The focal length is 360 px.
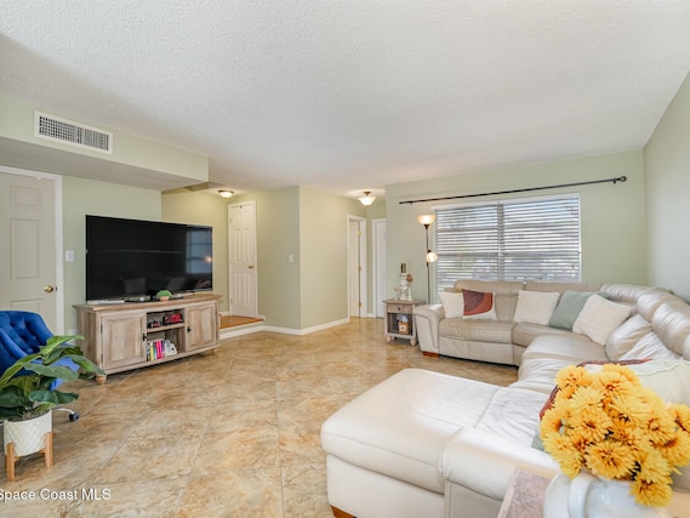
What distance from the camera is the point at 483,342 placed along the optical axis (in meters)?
4.02

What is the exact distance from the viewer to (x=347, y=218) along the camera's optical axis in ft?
22.4

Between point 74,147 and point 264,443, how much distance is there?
285 cm

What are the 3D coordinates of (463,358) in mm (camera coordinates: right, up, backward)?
(1382, -1162, -4206)

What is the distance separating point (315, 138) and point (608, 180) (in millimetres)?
3438

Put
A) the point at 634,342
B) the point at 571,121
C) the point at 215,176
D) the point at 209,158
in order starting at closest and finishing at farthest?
1. the point at 634,342
2. the point at 571,121
3. the point at 209,158
4. the point at 215,176

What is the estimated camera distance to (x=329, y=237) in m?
6.33

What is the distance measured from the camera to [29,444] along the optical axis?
1.96 meters

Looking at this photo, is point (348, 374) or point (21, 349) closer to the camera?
point (21, 349)

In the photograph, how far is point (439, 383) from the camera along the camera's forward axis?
2096 millimetres

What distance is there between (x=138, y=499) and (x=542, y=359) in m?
2.68

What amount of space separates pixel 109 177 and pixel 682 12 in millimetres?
4768

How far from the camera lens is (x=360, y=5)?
1704 mm

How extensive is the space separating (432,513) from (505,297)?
11.1 ft

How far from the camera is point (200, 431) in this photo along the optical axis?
2475mm

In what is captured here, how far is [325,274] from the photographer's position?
6.23 meters

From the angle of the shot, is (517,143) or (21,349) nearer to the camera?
(21,349)

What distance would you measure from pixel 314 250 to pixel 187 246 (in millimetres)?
2118

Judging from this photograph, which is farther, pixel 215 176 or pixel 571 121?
pixel 215 176

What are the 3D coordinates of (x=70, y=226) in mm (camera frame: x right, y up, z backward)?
(-3035, 363, -3829)

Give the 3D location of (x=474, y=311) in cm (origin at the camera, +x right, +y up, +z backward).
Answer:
(155, -62, -431)

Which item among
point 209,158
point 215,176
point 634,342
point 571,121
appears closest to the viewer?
point 634,342

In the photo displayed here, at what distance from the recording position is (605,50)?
215 cm
